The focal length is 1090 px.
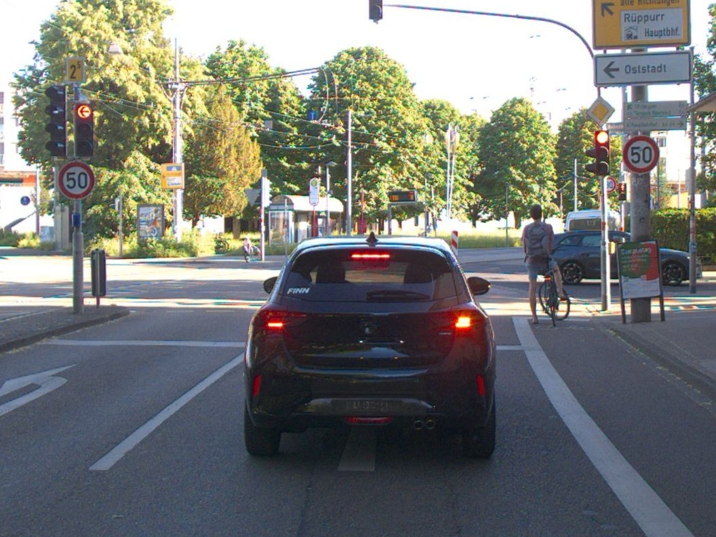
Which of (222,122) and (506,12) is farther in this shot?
(222,122)

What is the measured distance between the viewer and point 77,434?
26.7 feet

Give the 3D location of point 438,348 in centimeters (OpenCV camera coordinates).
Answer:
(51, 49, 697)

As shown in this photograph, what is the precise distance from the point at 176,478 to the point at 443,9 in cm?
1526

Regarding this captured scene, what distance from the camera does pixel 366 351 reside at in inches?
274

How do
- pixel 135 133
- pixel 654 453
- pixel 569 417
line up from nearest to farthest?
pixel 654 453 < pixel 569 417 < pixel 135 133

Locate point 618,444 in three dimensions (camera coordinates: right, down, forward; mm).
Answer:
(1870, 1201, 7811)

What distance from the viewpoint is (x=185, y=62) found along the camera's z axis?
60.9m

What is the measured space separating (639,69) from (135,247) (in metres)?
42.4

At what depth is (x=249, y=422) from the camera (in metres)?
8.59

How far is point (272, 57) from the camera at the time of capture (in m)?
77.9

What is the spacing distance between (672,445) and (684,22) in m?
10.9

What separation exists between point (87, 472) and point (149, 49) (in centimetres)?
5633

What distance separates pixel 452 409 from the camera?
6.96m

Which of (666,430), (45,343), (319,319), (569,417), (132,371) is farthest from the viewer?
(45,343)

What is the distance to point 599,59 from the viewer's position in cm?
1730

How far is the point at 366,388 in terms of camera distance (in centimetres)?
690

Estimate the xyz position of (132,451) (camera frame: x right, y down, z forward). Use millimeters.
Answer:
(-1532, 1183, 7595)

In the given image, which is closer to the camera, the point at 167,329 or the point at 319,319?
the point at 319,319

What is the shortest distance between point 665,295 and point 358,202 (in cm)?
5231

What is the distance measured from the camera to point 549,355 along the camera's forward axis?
43.1 feet

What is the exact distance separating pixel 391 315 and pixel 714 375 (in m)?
4.77

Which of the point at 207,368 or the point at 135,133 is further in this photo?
the point at 135,133
